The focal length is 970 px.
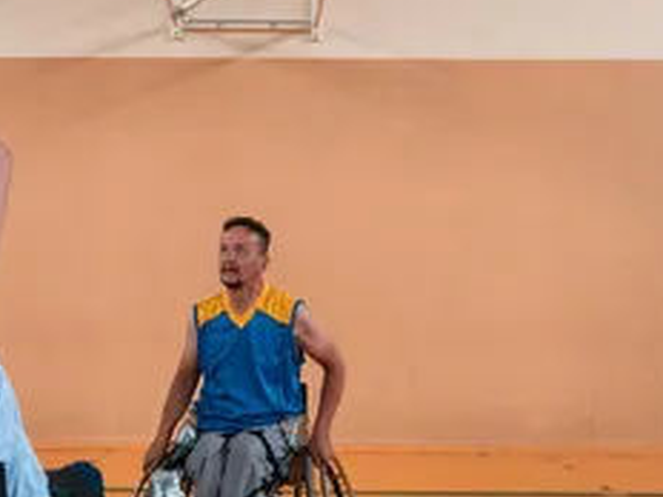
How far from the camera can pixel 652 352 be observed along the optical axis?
18.5ft

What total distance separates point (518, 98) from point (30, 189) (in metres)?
2.78

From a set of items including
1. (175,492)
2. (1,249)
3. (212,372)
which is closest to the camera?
(175,492)

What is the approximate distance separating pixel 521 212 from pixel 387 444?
58.9 inches

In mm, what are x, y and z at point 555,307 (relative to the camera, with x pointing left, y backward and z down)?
(-1234, -5596, 329)

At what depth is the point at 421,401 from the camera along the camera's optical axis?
18.0 feet

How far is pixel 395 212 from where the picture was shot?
552cm

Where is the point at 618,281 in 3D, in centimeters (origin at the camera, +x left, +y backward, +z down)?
(-158, -563, 19)

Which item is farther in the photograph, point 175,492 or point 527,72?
point 527,72

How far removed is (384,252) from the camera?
5505 millimetres

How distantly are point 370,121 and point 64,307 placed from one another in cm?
200

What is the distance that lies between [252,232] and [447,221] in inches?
102

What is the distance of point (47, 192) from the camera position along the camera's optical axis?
528 cm

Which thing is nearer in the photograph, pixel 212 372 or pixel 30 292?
pixel 212 372

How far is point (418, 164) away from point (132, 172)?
63.0 inches

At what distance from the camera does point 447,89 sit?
5576 millimetres

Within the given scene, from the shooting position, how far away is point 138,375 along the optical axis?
530cm

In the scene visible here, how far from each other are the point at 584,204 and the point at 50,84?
3073 mm

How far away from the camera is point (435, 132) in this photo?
5.54 m

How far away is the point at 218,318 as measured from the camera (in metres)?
3.13

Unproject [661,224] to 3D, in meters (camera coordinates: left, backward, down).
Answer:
(-1.82, -5.66, -0.13)

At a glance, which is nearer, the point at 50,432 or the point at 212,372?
the point at 212,372

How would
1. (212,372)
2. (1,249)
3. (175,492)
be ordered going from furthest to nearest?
(1,249) > (212,372) > (175,492)
